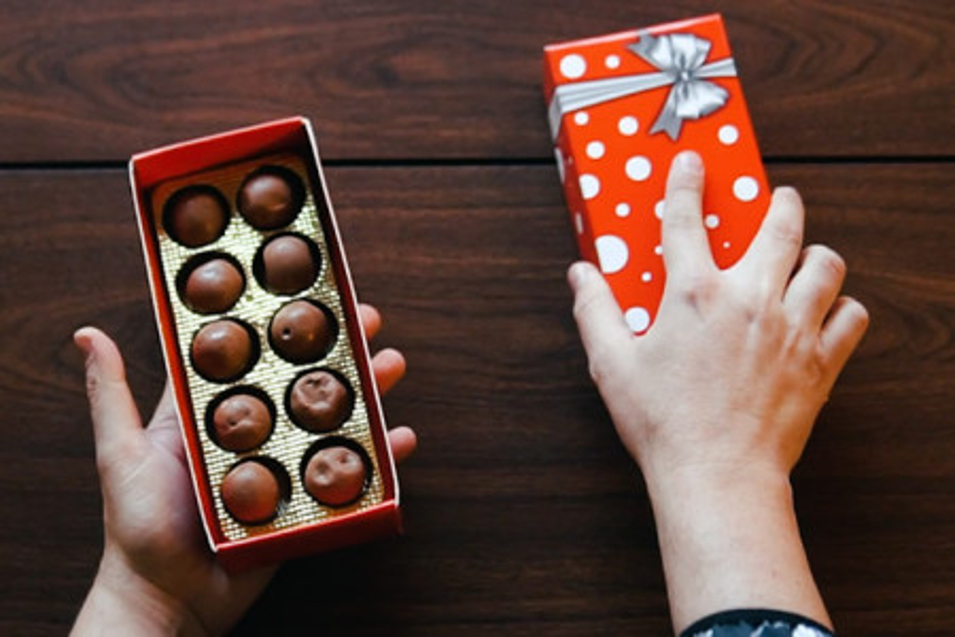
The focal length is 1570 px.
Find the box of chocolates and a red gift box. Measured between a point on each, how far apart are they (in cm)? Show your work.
Box of chocolates: at (266, 345), depth ≈ 70.2 cm
Red gift box: at (270, 368), depth ≈ 70.1 cm
Gap in the image plane ≈ 1.1 cm
Depth gap = 70.2 - 70.1 = 0.1 cm
Straight-line distance = √(gap in the image plane² + depth gap²) = √(1.1² + 0.1²) = 1.1 cm
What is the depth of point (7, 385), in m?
0.768
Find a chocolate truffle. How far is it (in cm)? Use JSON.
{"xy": [319, 402], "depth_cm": 69.1}
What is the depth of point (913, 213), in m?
0.791
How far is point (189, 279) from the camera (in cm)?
70.5
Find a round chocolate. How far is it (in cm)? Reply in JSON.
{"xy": [302, 332], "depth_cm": 69.5}
